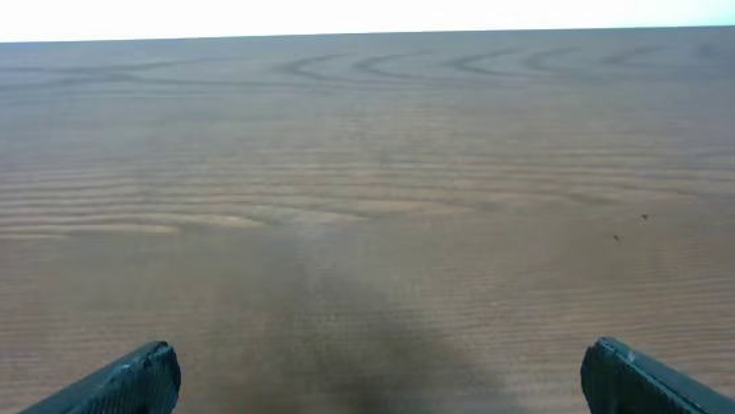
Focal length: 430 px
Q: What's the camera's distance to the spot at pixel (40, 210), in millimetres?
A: 331 mm
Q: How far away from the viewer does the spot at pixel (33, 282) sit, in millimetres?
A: 282 mm
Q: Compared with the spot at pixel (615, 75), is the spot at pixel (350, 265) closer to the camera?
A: yes
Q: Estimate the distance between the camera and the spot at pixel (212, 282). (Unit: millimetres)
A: 282 mm
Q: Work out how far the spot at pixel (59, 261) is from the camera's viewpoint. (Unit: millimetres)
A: 294 mm
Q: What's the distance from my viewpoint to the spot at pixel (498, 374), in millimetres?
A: 235 mm
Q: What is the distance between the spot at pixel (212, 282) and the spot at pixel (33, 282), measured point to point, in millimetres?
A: 114 mm
